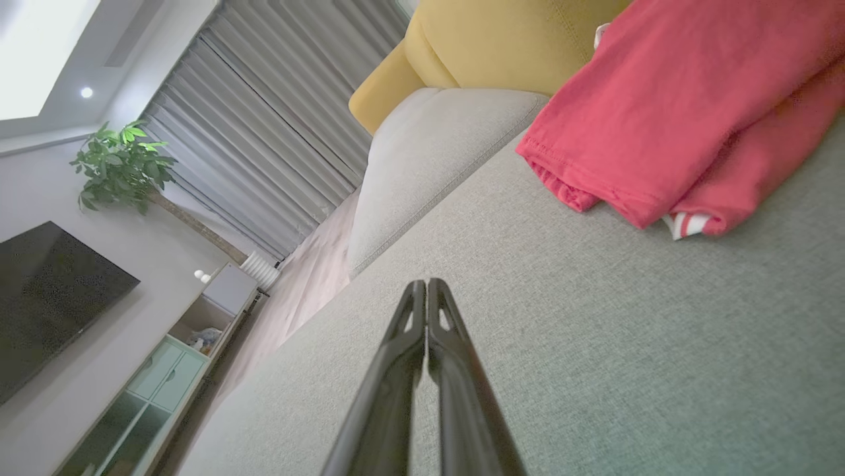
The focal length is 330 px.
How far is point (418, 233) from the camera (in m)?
0.424
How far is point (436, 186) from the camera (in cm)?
62.8
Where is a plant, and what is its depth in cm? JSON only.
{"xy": [121, 166], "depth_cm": 260.7}
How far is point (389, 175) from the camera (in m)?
0.869
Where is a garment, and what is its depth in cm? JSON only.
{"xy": [666, 112], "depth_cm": 18.4}
